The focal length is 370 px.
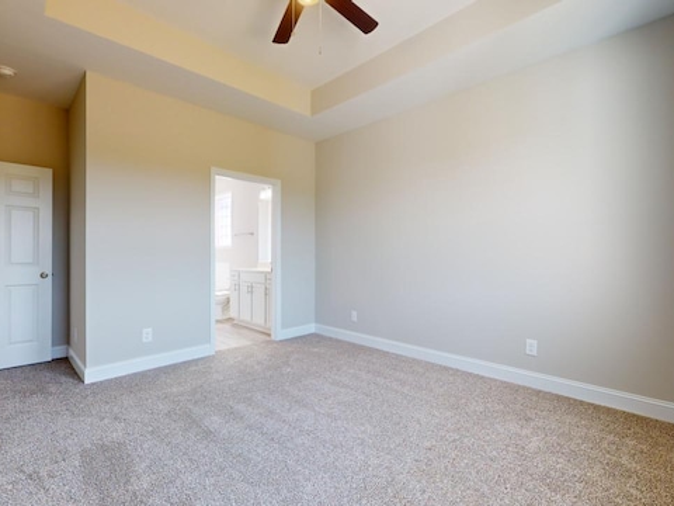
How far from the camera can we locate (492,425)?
92.3 inches

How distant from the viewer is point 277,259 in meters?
4.55

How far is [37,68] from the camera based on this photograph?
2983 mm

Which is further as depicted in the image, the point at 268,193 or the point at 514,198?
the point at 268,193

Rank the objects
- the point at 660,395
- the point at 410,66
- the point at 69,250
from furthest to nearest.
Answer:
the point at 69,250, the point at 410,66, the point at 660,395

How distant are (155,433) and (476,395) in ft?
7.42

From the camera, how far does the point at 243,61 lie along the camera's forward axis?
3.40 meters

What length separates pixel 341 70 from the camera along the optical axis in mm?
3587

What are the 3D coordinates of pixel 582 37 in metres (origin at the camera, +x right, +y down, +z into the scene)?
(1.73, -1.53, 2.59)

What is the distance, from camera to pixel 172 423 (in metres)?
2.34

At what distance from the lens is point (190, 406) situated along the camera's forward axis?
8.52 ft

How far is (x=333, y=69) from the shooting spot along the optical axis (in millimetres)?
3557

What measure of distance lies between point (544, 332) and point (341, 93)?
285 centimetres

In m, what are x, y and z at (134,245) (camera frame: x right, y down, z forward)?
(-1.86, -0.07, 3.34)

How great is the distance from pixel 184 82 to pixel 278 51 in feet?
2.89

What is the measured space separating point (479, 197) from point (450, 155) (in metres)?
0.53

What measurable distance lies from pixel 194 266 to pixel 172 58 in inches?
74.9

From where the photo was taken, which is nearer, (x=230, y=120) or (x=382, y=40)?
(x=382, y=40)

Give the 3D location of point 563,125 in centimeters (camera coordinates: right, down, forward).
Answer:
(173, -97, 280)

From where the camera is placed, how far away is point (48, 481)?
1.73m

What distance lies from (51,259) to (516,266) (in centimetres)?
441

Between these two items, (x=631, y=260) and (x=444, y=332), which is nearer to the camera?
(x=631, y=260)

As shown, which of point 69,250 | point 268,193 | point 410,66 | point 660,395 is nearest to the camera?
point 660,395
